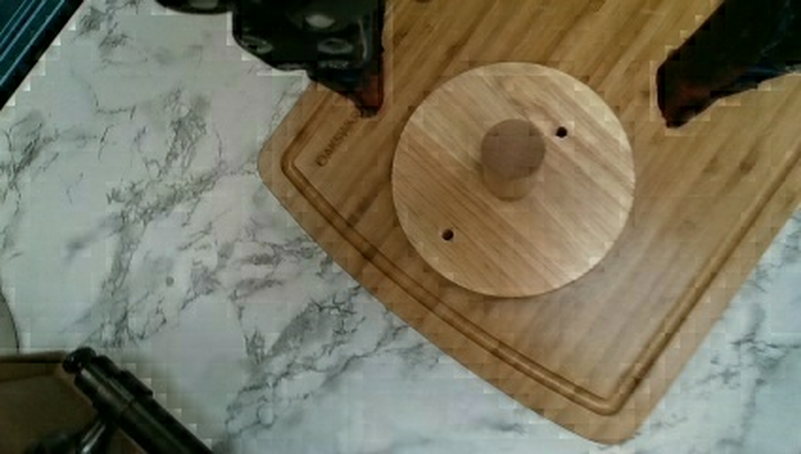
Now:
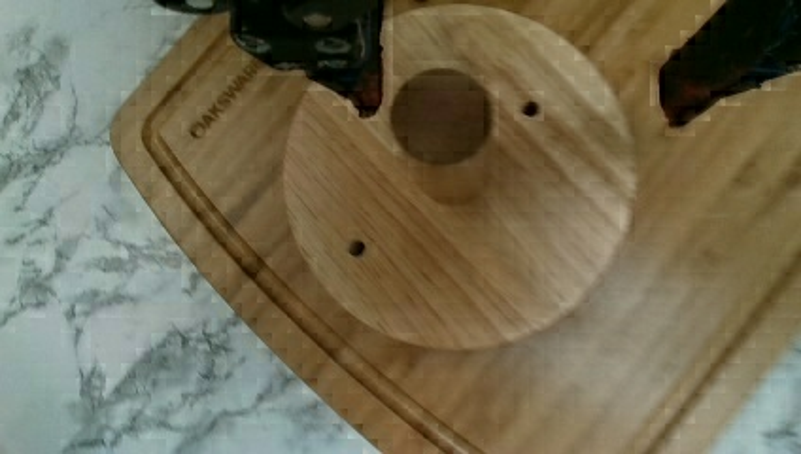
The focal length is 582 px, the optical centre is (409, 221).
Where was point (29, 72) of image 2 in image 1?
[181, 123]
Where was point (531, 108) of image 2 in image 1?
[561, 132]
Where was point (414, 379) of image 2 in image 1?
[489, 321]
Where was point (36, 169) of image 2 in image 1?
[195, 194]
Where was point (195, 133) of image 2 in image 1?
[320, 162]
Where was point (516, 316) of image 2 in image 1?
[559, 272]
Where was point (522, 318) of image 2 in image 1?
[563, 273]
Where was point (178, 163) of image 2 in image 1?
[309, 184]
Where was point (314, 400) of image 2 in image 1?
[417, 342]
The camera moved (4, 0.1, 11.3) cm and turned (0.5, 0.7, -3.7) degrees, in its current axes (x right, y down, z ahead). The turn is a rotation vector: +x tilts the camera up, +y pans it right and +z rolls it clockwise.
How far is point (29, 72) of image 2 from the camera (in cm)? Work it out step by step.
In image 1: (181, 123)
Lens distortion: small
Without the rotation = (181, 123) rotated by (-0.5, -0.7, 3.7) degrees = (180, 113)
Disparity in x = 180 − 29 = 151 px
Pixels from centre = 180 − 409 = -229 px
Depth = (focal length × move right − pixels from centre × move ahead) ÷ disparity = (582 × 4 − (-229) × 11.3) ÷ 151 = (2328 − (-2587.7)) ÷ 151 = 4915.7 ÷ 151 = 32.6 cm
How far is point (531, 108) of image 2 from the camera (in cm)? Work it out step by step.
In image 1: (561, 132)
Lens distortion: small
Without the rotation = (561, 132) rotated by (-0.5, -0.7, 3.7) degrees = (558, 147)
Disparity in y = 147 − 108 = 39 px
Pixels from centre = 147 − 221 = -74 px
Depth = (focal length × move down − pixels from centre × move ahead) ÷ disparity = (582 × 0.1 − (-74) × 11.3) ÷ 39 = (58.2 − (-836.2)) ÷ 39 = 894.4 ÷ 39 = 22.9 cm
